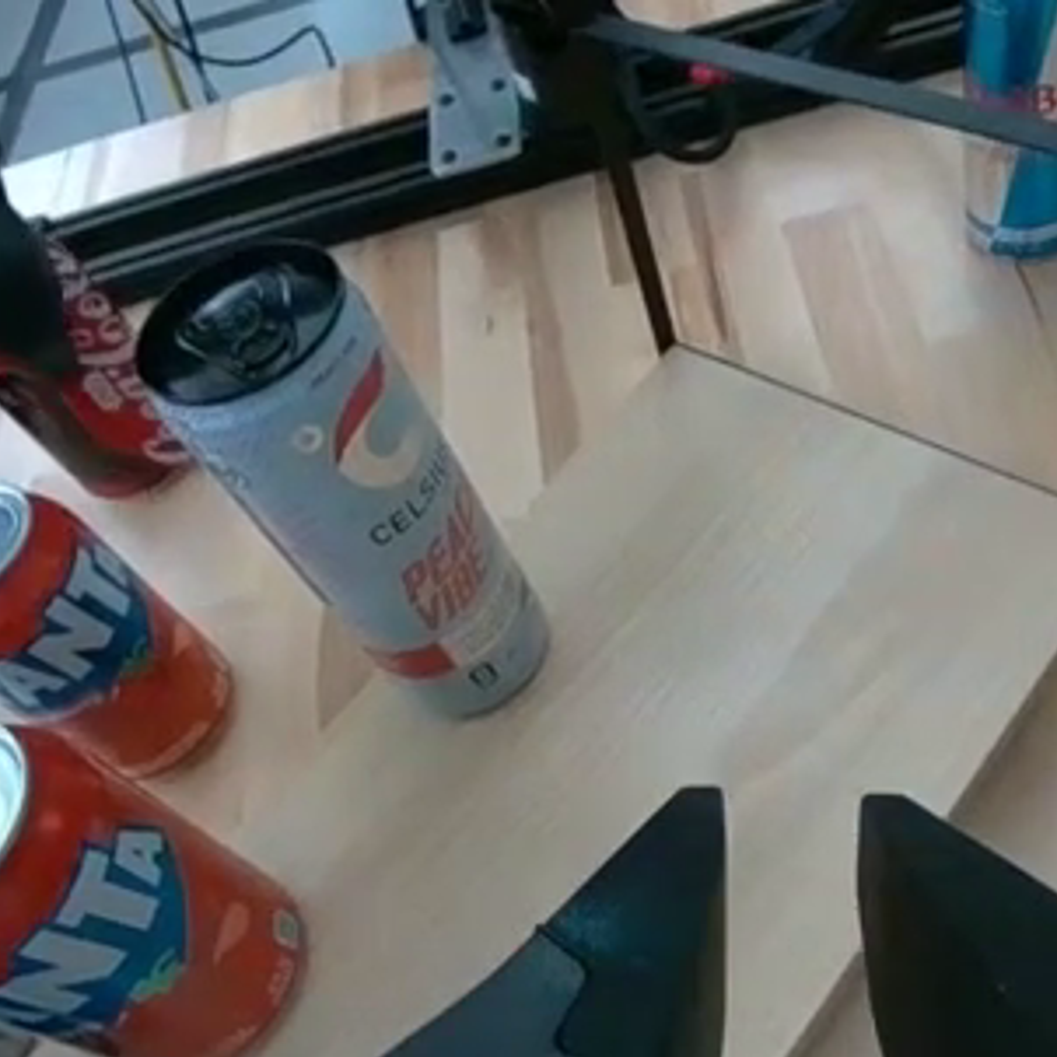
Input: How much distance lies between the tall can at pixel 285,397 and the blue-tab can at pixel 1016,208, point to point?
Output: 14 inches.
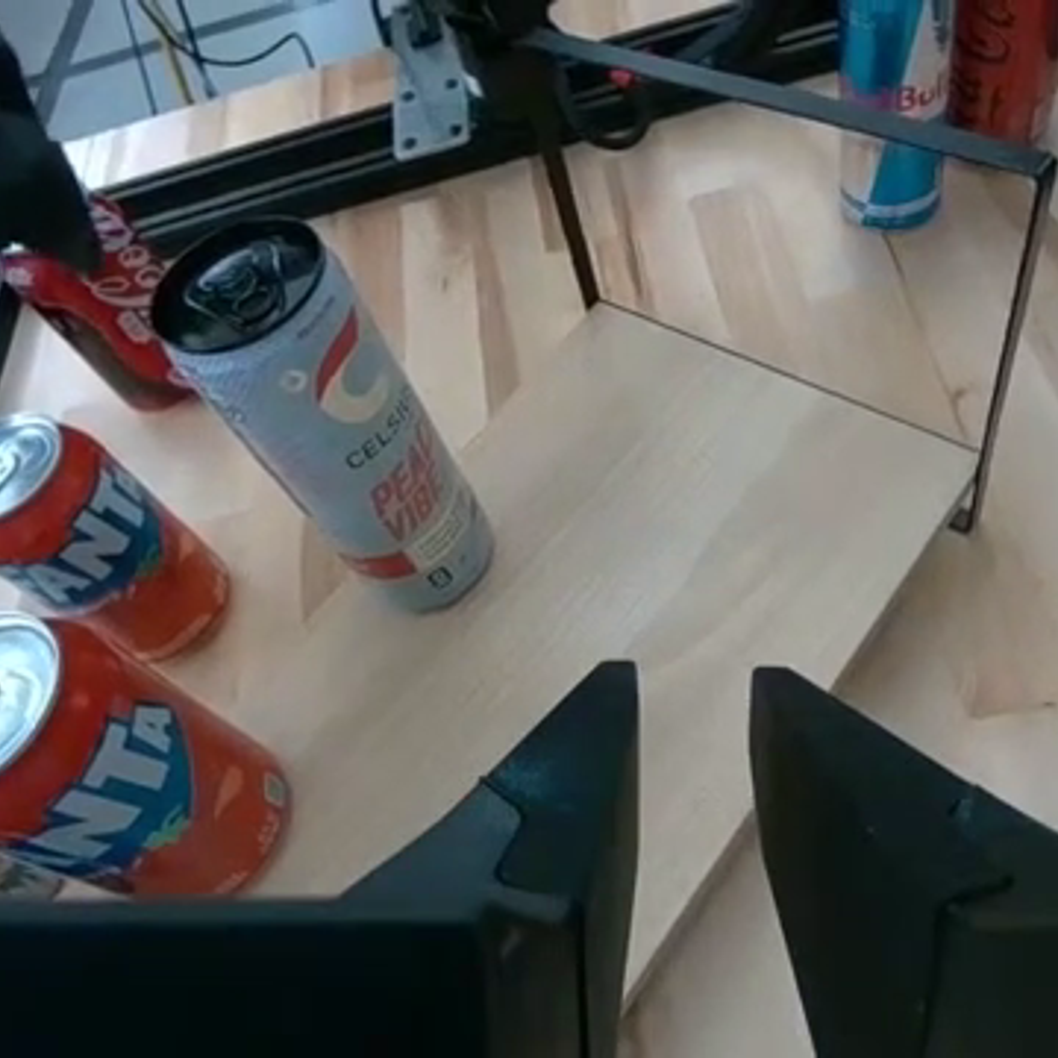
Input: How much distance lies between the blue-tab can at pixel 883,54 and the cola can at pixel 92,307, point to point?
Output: 16 inches.
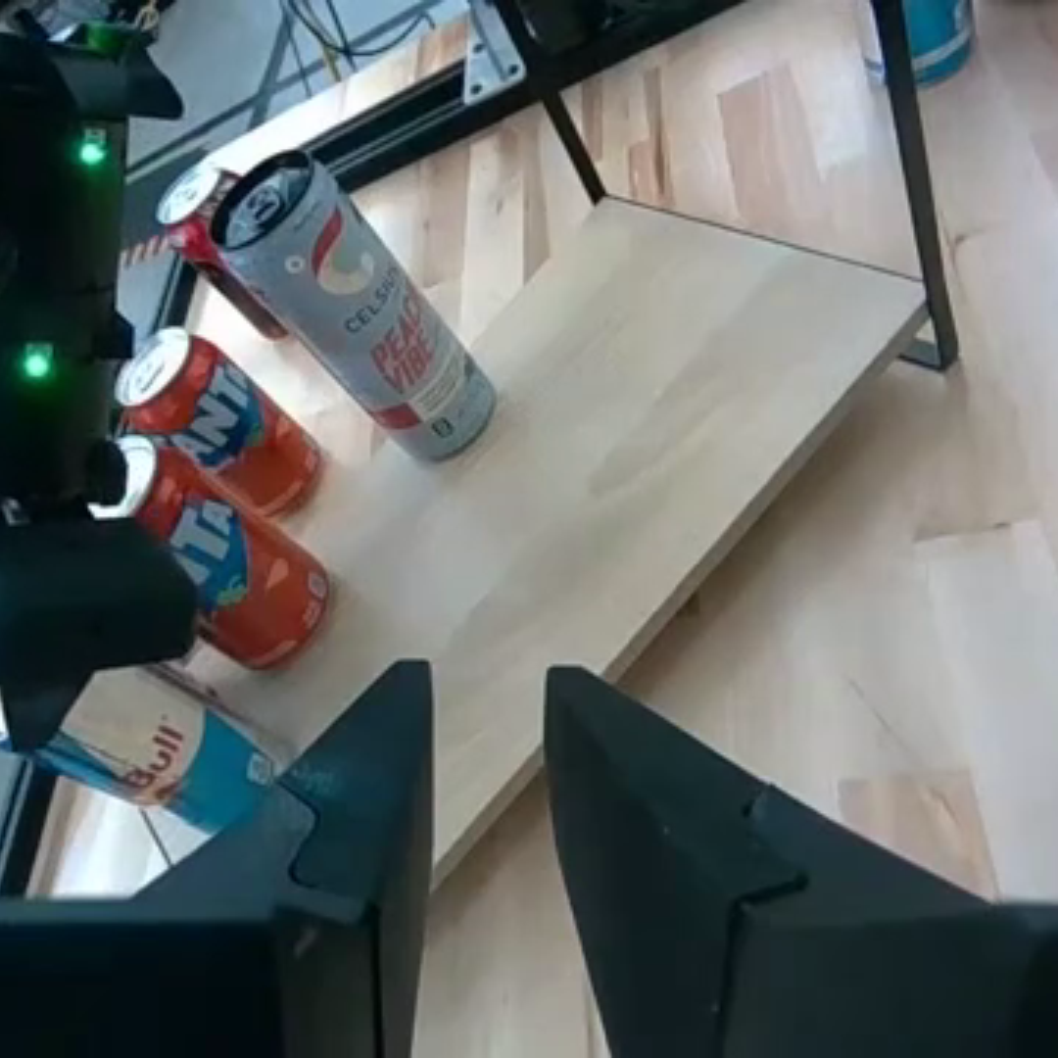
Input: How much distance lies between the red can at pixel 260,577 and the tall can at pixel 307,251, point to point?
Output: 6 inches.
